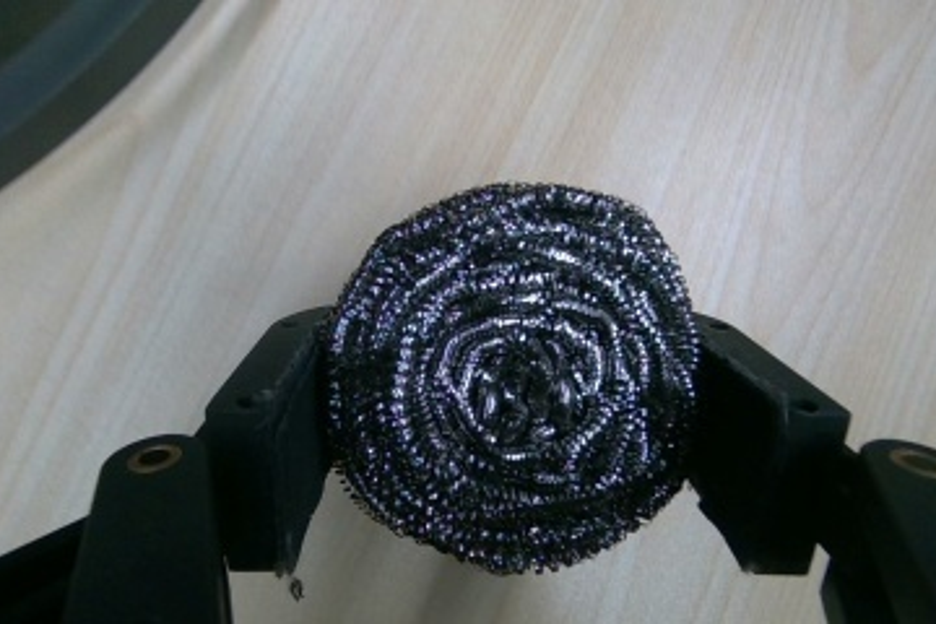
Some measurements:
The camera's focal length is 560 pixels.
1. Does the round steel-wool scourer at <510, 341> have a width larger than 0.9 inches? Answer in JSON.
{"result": true}
